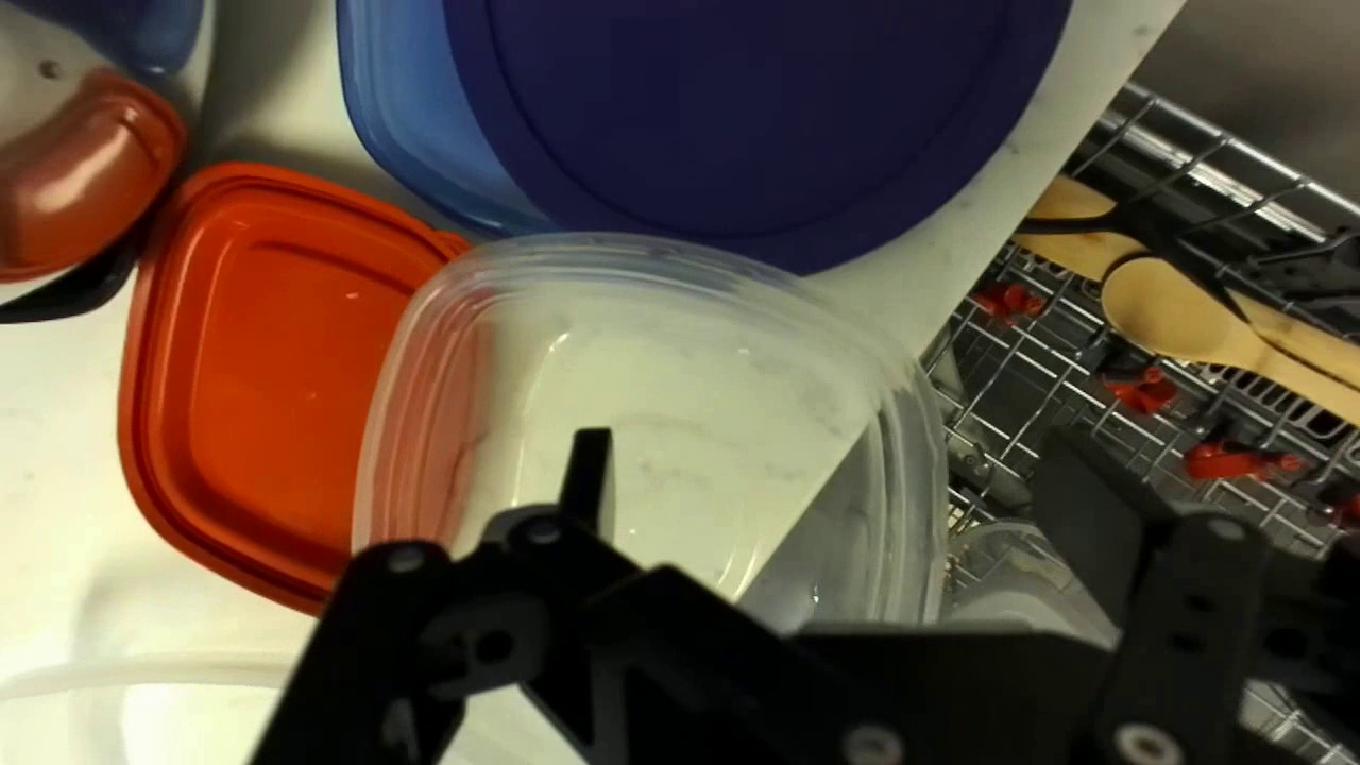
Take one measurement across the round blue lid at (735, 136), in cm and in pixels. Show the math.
True size ≈ 16.1 cm
Edges: (486, 136), (1004, 136)
Apparent size = 1004 - 486 = 518 px
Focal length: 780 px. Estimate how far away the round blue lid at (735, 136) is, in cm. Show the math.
Depth = focal length * true size / apparent size = 780 * 16.1 / 518 = 24.2 cm
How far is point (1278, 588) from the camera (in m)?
0.11
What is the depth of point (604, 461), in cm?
13.9
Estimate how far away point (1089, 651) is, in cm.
9.4
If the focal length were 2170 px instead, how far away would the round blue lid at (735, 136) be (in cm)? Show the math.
Depth = focal length * true size / apparent size = 2170 * 16.1 / 518 = 67.4 cm
